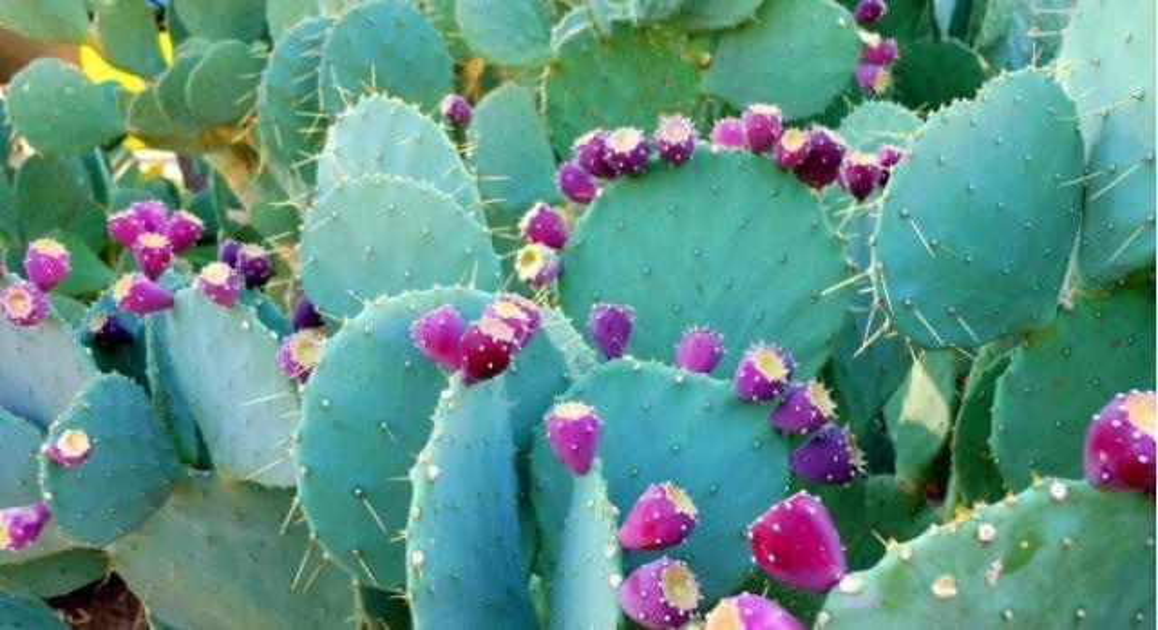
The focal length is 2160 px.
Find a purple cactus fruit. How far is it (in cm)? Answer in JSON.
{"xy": [1122, 444], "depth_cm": 102.3}
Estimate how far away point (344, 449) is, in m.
1.390
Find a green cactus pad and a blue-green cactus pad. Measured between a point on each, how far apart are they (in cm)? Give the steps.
Green cactus pad: at (388, 426), depth ~ 139.3 cm
Blue-green cactus pad: at (711, 259), depth ~ 157.9 cm
Offset across the image ~ 24.7 cm
Depth offset = 157.9 - 139.3 = 18.6 cm
Distance = sqrt(offset across the image**2 + depth offset**2) = sqrt(24.7**2 + 18.6**2) = 30.9 cm
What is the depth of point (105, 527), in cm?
157.7
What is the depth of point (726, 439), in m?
1.376
